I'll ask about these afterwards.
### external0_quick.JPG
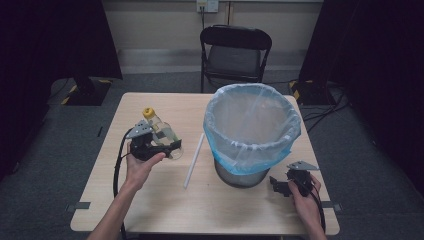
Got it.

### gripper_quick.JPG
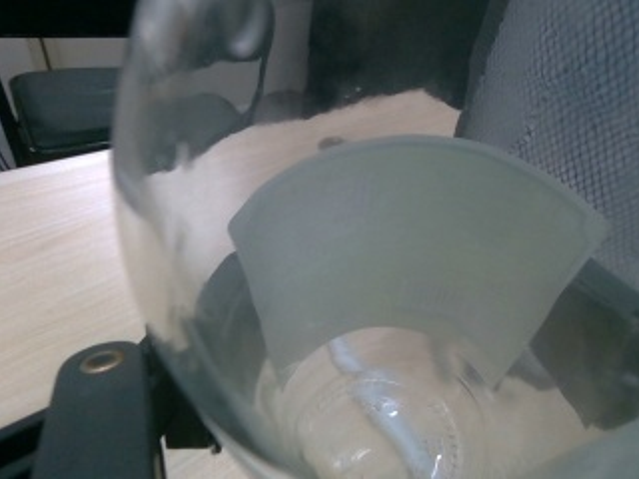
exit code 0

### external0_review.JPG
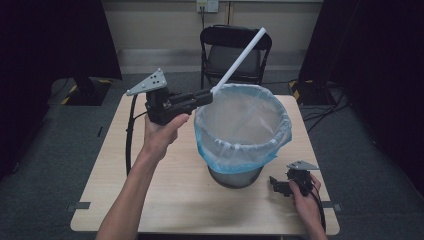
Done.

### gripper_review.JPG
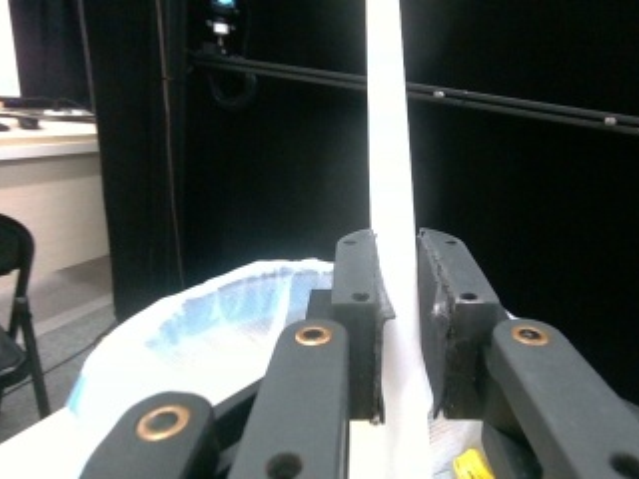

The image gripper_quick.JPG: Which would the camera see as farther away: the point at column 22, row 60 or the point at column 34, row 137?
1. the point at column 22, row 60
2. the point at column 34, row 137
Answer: 1
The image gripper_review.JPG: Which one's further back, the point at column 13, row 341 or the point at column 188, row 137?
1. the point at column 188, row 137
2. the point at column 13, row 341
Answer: 1
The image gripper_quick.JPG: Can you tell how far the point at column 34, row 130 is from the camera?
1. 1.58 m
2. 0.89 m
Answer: 2
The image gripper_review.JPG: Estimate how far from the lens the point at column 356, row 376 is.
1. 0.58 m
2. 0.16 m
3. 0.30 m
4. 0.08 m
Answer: 4
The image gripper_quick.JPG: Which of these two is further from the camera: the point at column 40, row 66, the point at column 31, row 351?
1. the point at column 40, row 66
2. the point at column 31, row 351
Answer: 1
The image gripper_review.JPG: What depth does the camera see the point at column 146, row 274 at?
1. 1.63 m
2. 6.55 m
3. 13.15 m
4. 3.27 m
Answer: 1
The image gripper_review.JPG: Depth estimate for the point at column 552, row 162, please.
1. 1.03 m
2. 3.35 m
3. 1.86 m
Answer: 1
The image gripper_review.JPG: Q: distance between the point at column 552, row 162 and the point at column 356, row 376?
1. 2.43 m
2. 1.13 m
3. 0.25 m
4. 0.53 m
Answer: 2
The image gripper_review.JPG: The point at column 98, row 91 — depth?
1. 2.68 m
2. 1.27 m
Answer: 2
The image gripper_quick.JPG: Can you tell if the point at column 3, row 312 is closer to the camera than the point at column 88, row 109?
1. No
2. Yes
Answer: 2
